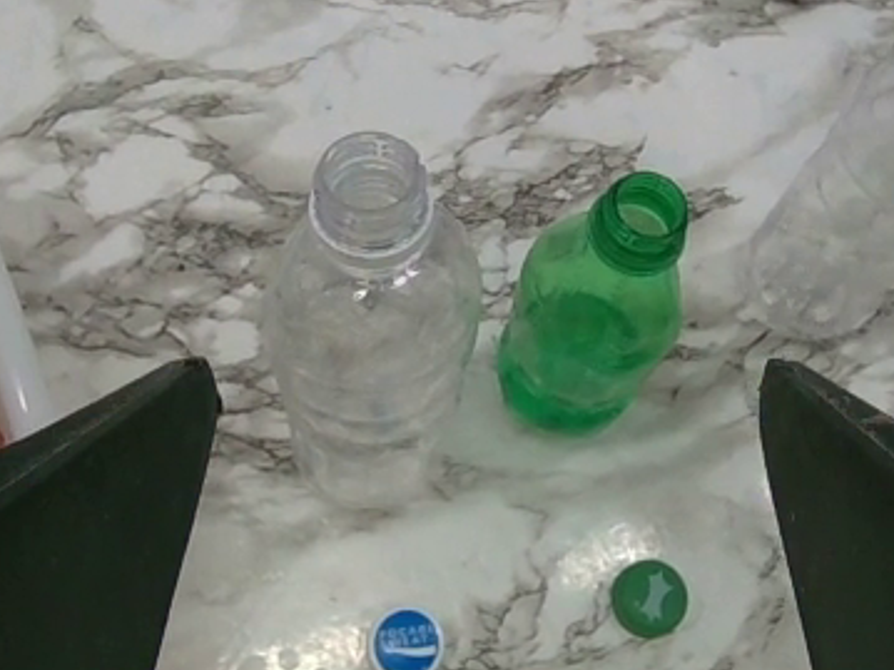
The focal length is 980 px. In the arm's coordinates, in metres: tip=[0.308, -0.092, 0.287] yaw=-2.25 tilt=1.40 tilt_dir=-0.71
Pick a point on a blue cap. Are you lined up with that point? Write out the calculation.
Blue cap: pixel (404, 641)
Spot straight below the gripper: (415, 642)
Error right in the image ≈ -0.004 m
Error up in the image ≈ 0.000 m
Image right, in the arm's axes = (cos(yaw), sin(yaw)) = (cos(-2.25), sin(-2.25)) = (-0.628, -0.778)
Image up, in the arm's axes = (-sin(yaw), cos(yaw)) = (0.778, -0.628)
Move = error right × image right + error up × image up = -0.004 × (-0.628, -0.778) + 0.000 × (0.778, -0.628) = (0.003, 0.003) m
Goal = tip + move = (0.308, -0.092) + (0.003, 0.003) = (0.311, -0.089) m
Distance to move = √(0.003² + 0.003²) = 0.004 m
Lined up (within 0.02 m)? 0.004 < 0.02, so yes
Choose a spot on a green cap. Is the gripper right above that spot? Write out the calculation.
Green cap: pixel (648, 591)
Spot straight below the gripper: (415, 642)
Error right in the image ≈ 0.092 m
Error up in the image ≈ 0.021 m
Image right, in the arm's axes = (cos(yaw), sin(yaw)) = (cos(-2.25), sin(-2.25)) = (-0.628, -0.778)
Image up, in the arm's axes = (-sin(yaw), cos(yaw)) = (0.778, -0.628)
Move = error right × image right + error up × image up = 0.092 × (-0.628, -0.778) + 0.021 × (0.778, -0.628) = (-0.041, -0.085) m
Goal = tip + move = (0.308, -0.092) + (-0.041, -0.085) = (0.267, -0.177) m
Distance to move = √((-0.041)² + (-0.085)²) = 0.094 m
Lined up (within 0.02 m)? 0.094 ≥ 0.02, so no
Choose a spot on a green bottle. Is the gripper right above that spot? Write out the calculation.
Green bottle: pixel (598, 317)
Spot straight below the gripper: (415, 642)
Error right in the image ≈ 0.052 m
Error up in the image ≈ 0.088 m
Image right, in the arm's axes = (cos(yaw), sin(yaw)) = (cos(-2.25), sin(-2.25)) = (-0.628, -0.778)
Image up, in the arm's axes = (-sin(yaw), cos(yaw)) = (0.778, -0.628)
Move = error right × image right + error up × image up = 0.052 × (-0.628, -0.778) + 0.088 × (0.778, -0.628) = (0.036, -0.096) m
Goal = tip + move = (0.308, -0.092) + (0.036, -0.096) = (0.344, -0.188) m
Distance to move = √(0.036² + (-0.096)²) = 0.103 m
Lined up (within 0.02 m)? 0.103 ≥ 0.02, so no
